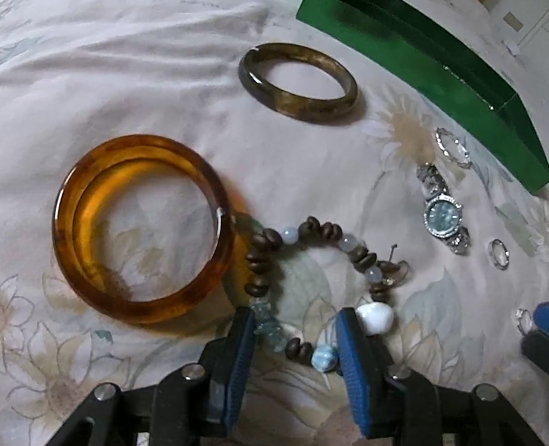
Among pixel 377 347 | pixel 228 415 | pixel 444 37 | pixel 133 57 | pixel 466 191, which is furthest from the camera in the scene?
pixel 444 37

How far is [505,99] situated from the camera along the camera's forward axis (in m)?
0.337

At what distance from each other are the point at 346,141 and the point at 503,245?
0.136 m

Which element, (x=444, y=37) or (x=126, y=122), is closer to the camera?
(x=126, y=122)

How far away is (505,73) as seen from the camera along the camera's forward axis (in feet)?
1.613

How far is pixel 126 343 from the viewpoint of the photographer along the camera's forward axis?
9.1 cm

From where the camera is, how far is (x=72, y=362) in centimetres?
8.0

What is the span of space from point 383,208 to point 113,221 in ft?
0.412

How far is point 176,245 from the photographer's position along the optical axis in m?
0.112

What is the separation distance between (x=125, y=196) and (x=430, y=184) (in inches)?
6.48

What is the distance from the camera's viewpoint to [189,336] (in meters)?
0.100

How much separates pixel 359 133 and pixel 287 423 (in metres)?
0.152

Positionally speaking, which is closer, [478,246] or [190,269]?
[190,269]

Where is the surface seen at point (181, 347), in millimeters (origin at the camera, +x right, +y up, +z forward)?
(-34, -44, 97)

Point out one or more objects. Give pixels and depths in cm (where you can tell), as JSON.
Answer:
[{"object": "bead bracelet", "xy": [325, 232]}, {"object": "amber bangle", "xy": [144, 230]}, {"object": "watch", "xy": [443, 212], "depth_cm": 15.3}]

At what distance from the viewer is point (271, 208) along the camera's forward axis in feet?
0.421

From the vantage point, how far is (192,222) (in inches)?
4.59

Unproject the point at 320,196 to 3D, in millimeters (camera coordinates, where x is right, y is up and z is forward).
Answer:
(21, 12, 137)
